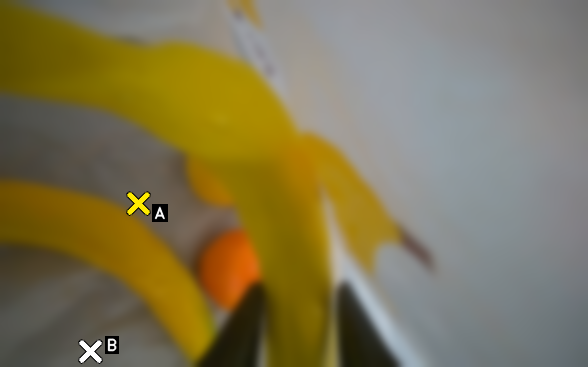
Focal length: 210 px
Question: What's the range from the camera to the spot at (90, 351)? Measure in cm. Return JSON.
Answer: {"value_cm": 11.6}

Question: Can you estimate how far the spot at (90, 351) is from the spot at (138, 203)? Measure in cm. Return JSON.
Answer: {"value_cm": 8.0}

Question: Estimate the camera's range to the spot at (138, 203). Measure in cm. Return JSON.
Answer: {"value_cm": 14.2}

